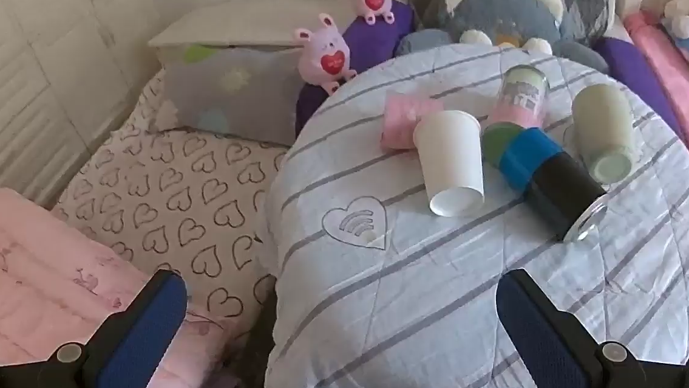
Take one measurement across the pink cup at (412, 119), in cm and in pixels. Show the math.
True size ≈ 6.0 cm
Edge pixels: (409, 149), (415, 95)
Size in the image = √((415 - 409)² + (149 - 95)²) = 54 px
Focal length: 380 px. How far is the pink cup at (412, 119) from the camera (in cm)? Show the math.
Distance = focal length · true size / size in the image = 380 · 6.0 / 54 = 42.2 cm
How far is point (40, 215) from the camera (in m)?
0.776
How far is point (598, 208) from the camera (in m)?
0.279
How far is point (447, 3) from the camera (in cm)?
101.7
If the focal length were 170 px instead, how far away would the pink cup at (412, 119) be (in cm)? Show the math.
Distance = focal length · true size / size in the image = 170 · 6.0 / 54 = 18.9 cm
